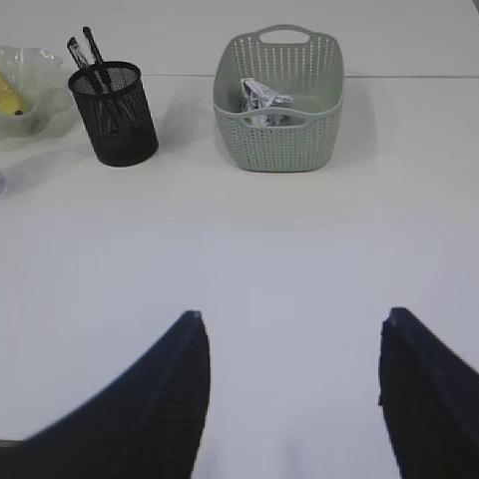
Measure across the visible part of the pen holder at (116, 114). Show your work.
True size: about 7.8 cm
Edges: (84, 126), (147, 101)
Size in the image = sqrt((147 - 84)^2 + (126 - 101)^2) = 68 px
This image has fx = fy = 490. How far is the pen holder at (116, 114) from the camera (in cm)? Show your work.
Depth = focal length * true size / size in the image = 490 * 7.8 / 68 = 56.2 cm
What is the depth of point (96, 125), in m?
0.58
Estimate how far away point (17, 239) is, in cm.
53.5
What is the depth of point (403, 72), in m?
0.77
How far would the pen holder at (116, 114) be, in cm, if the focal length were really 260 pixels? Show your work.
Depth = focal length * true size / size in the image = 260 * 7.8 / 68 = 29.8 cm
